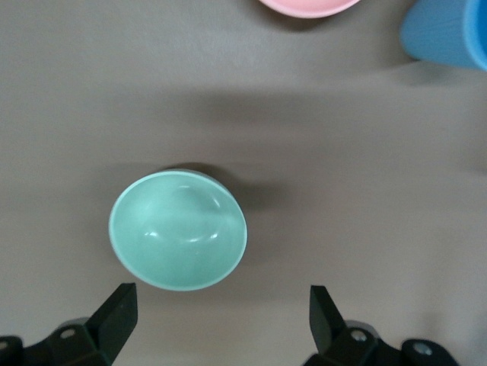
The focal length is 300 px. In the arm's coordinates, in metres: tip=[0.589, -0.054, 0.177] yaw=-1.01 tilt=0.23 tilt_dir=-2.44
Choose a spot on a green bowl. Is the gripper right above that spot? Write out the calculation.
Green bowl: at (178, 228)
Spot straight below the gripper: (228, 198)
Offset right in the image ≈ -0.059 m
Offset up in the image ≈ -0.048 m
Image right, in the arm's axes = (cos(yaw), sin(yaw)) = (cos(-1.01), sin(-1.01)) = (0.532, -0.847)
Image up, in the arm's axes = (-sin(yaw), cos(yaw)) = (0.847, 0.532)
Move = offset right × image right + offset up × image up = -0.059 × (0.532, -0.847) + (-0.048) × (0.847, 0.532) = (-0.072, 0.024) m
Goal = tip + move = (0.589, -0.054) + (-0.072, 0.024) = (0.517, -0.030) m
Distance to move = √((-0.072)² + 0.024²) = 0.076 m
Lined up (within 0.02 m)? 0.076 ≥ 0.02, so no
